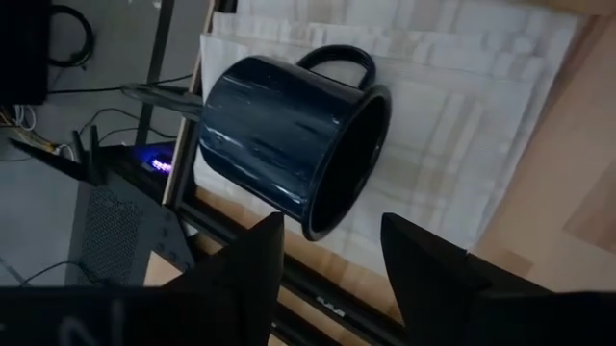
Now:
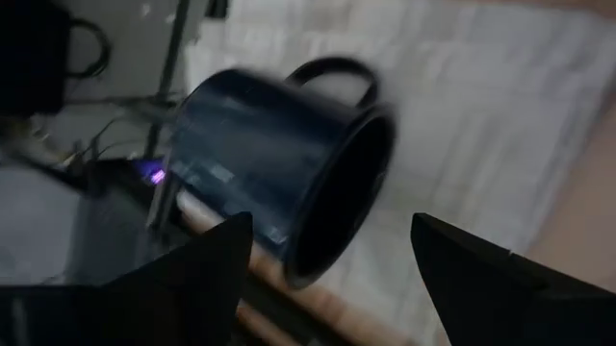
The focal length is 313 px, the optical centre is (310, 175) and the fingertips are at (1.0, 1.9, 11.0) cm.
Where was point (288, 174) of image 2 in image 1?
[304, 147]
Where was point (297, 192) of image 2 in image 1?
[313, 162]
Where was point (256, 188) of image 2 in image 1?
[277, 160]
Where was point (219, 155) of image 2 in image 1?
[246, 132]
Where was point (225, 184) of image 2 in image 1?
[251, 157]
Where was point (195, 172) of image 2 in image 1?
[225, 148]
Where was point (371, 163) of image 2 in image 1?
[370, 137]
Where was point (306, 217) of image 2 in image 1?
[320, 184]
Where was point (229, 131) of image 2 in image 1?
[253, 111]
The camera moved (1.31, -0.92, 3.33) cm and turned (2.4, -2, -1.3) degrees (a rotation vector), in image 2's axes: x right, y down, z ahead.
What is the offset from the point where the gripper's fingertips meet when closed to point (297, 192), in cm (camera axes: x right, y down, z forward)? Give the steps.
In image 1: (313, 162)
Lens distortion: small
With the camera's turn undone = (313, 162) rotated by (-2.4, 2, 1.3) degrees = (324, 175)
Parallax in x = 324 - 297 = 27 px
Pixels from centre = 324 - 310 = 14 px
Depth = (focal length * move right - pixels from centre * move ahead) / parallax = (313 * 1.31 - 14 * 3.33) / 27 = (410.03 - 46.62) / 27 = 363.41 / 27 = 13.5 cm
Right of the camera = (x - centre x) * depth / focal length = (297 - 310) * 13.5 / 313 = -0.6 cm
Down from the camera = (y - centre y) * depth / focal length = (192 - 175) * 13.5 / 313 = 0.7 cm
From the fingertips = (right, down, depth) - fingertips = (-0.6, 0.7, 13.5) - (1.0, 1.9, 11.0) = (-1.6, -1.2, 2.5) cm
Between the fingers? no
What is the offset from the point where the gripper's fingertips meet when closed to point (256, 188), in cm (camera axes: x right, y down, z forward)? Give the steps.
In image 1: (277, 160)
Lens distortion: small
With the camera's turn undone = (277, 160) rotated by (-2.4, 2, 1.3) degrees = (288, 173)
Parallax in x = 288 - 256 = 32 px
Pixels from centre = 288 - 310 = -22 px
Depth = (focal length * move right - pixels from centre * move ahead) / parallax = (313 * 1.31 - (-22) * 3.33) / 32 = (410.03 - (-73.26)) / 32 = 483.29 / 32 = 15.1 cm
Right of the camera = (x - centre x) * depth / focal length = (256 - 310) * 15.1 / 313 = -2.6 cm
Down from the camera = (y - centre y) * depth / focal length = (188 - 175) * 15.1 / 313 = 0.6 cm
From the fingertips = (right, down, depth) - fingertips = (-2.6, 0.6, 15.1) - (1.0, 1.9, 11.0) = (-3.6, -1.3, 4.1) cm
Between the fingers? no
